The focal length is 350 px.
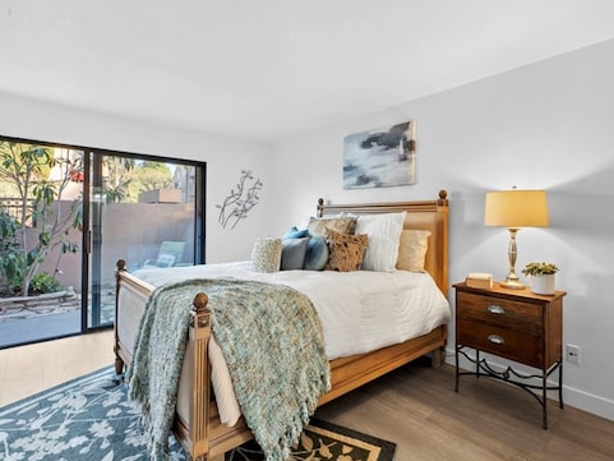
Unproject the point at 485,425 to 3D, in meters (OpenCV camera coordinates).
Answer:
(1.07, 1.17, 2.10)

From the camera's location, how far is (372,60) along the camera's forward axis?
8.11ft

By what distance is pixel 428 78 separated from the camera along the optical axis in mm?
2770

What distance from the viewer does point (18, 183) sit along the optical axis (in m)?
3.39

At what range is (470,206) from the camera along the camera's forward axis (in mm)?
2871

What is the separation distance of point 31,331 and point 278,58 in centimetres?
351

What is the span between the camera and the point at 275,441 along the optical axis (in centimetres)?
159

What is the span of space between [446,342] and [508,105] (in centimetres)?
198

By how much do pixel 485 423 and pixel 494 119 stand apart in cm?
217

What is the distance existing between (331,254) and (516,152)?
1.60 m

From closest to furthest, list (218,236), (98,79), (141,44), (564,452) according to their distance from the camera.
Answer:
(564,452), (141,44), (98,79), (218,236)

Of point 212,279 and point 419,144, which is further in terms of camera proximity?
point 419,144

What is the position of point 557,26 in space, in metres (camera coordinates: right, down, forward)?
(1.49, -1.22, 2.03)

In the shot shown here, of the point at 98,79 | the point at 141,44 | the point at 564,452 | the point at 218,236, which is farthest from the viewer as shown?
the point at 218,236

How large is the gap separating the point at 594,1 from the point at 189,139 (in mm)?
3941

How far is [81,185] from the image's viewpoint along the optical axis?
3.67m

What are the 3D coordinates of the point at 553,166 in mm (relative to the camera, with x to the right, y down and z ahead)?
(1729, -450, 2414)

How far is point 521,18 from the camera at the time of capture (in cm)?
195

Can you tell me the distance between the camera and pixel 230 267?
2.92 metres

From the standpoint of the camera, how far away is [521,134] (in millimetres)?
2566

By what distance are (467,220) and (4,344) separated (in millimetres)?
4321

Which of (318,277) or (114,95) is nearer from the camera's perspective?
(318,277)

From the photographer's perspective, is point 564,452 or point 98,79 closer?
point 564,452
